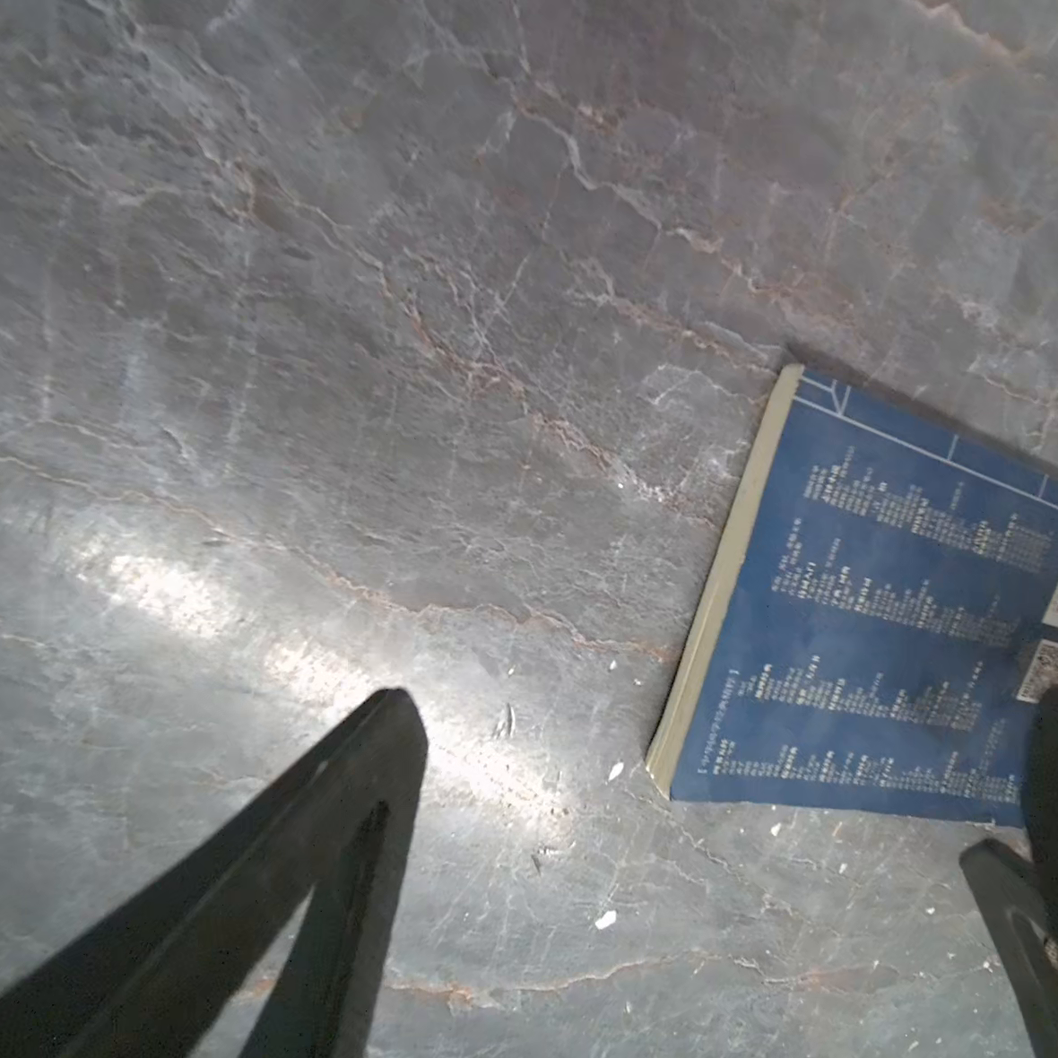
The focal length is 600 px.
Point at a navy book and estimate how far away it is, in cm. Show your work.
Location: (894, 615)
Edges: (837, 808), (969, 427)
Size in pixels = sqrt((969 - 837)**2 + (808 - 427)**2) = 403 px
Physical size ~ 13.9 cm
Depth = focal length * physical size / size in pixels = 600 * 13.9 / 403 = 20.7 cm
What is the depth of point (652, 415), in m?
0.178
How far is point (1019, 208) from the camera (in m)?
0.209
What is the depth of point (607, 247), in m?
0.165
